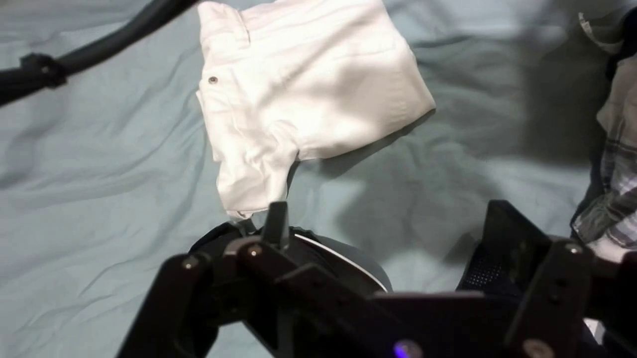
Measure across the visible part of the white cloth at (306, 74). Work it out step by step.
Physical size ≈ 22.6 cm
Edge pixels: (204, 119), (400, 34)
Size in pixels = √((400 - 204)² + (119 - 34)²) = 214 px
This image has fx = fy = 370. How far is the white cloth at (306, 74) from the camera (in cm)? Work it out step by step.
Depth = focal length · physical size / size in pixels = 370 · 22.6 / 214 = 39.1 cm
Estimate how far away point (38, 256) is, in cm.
55.0
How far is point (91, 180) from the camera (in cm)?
52.5
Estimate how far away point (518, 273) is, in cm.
13.5
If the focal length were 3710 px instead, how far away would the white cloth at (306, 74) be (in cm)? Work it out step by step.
Depth = focal length · physical size / size in pixels = 3710 · 22.6 / 214 = 391.8 cm
